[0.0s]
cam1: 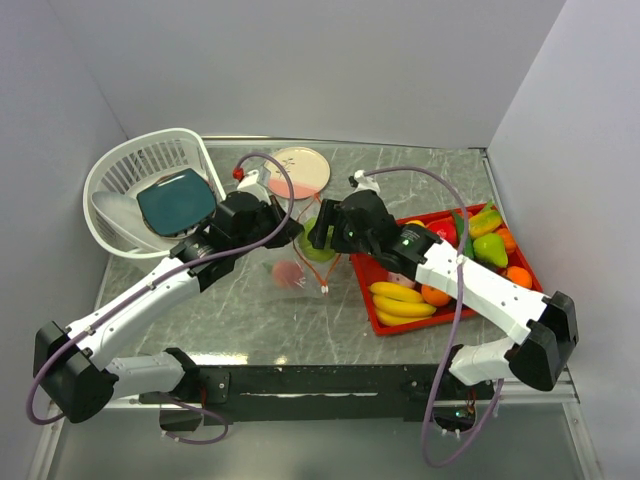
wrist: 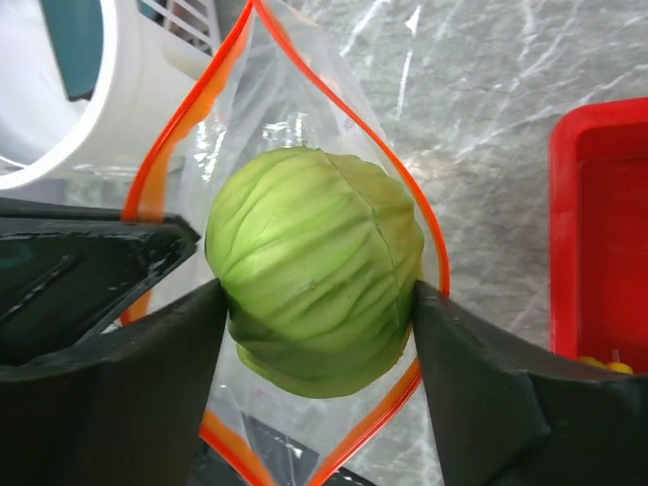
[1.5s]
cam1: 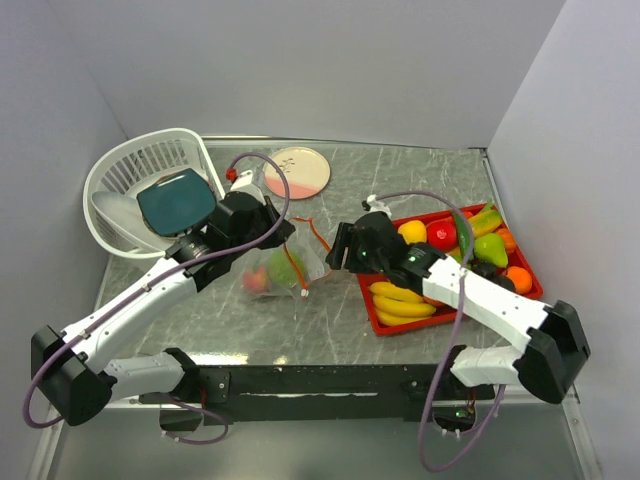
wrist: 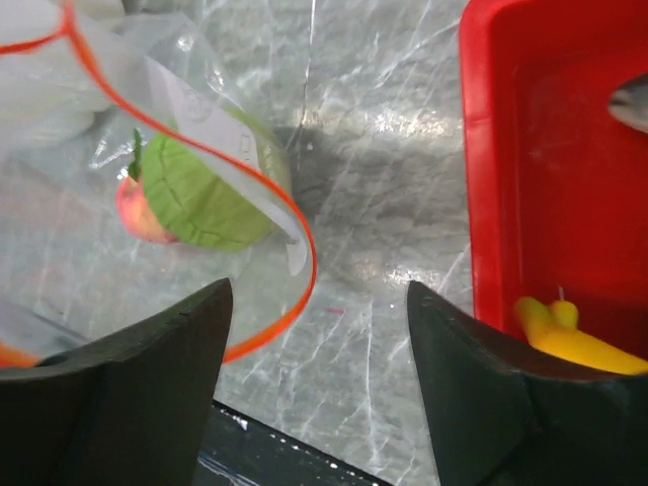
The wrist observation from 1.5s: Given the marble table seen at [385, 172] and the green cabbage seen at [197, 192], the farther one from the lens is the marble table.
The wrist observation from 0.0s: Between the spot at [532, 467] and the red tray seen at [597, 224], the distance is 26.9 centimeters.
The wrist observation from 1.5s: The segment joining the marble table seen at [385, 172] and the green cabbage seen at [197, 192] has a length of 13.0 centimeters.
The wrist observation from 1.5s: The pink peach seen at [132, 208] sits 29.1 centimeters from the camera.
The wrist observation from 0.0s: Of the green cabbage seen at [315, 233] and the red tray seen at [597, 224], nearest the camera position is the green cabbage.
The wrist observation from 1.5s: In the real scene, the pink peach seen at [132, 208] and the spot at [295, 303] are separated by 14.6 centimeters, point to point.
